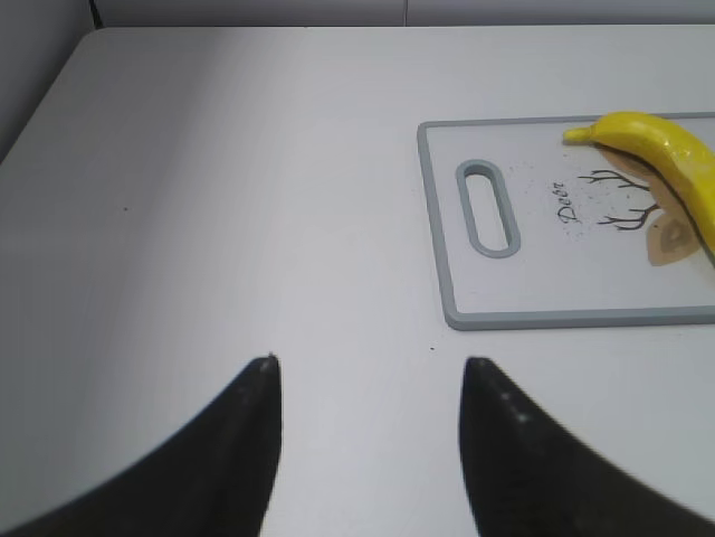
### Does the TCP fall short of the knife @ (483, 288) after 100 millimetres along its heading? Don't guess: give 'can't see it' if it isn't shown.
can't see it

